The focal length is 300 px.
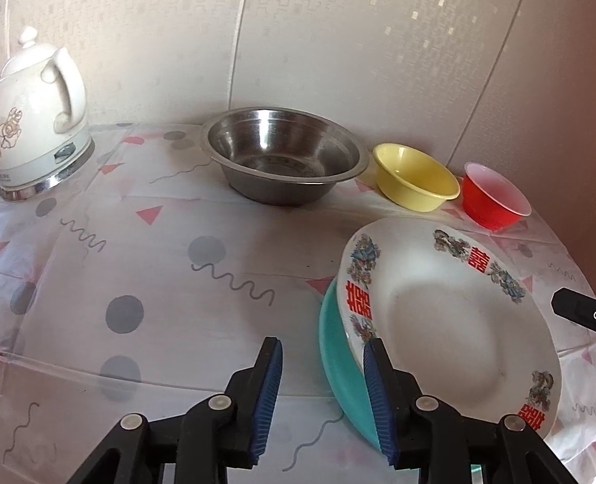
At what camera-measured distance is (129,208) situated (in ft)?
0.84

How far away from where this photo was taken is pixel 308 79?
375 millimetres

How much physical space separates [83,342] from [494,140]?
2.140 ft

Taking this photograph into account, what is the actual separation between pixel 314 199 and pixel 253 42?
0.782 ft

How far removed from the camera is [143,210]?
0.838 feet

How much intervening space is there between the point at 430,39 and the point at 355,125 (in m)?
0.19

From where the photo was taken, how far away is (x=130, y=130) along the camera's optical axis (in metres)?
0.36

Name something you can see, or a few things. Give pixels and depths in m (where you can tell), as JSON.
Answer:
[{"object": "patterned plastic tablecloth", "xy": [129, 269], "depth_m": 0.208}, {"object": "white electric kettle", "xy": [35, 118]}, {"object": "table before pale textured wallpaper", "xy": [178, 301], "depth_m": 0.198}]

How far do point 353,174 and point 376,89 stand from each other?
0.22 meters

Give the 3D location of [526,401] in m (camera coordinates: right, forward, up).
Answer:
(0.157, 0.138, -0.107)

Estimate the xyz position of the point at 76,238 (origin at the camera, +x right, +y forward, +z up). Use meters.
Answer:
(-0.202, 0.217, 0.009)

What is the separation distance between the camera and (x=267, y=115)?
0.34m

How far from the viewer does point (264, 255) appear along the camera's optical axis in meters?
0.24

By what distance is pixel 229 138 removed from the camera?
1.030 feet

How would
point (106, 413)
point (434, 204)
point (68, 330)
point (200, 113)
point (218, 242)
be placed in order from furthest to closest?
point (200, 113) > point (434, 204) > point (218, 242) > point (68, 330) > point (106, 413)

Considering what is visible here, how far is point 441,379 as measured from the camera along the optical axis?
0.560ft

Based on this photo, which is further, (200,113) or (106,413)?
(200,113)

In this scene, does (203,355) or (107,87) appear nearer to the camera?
(203,355)
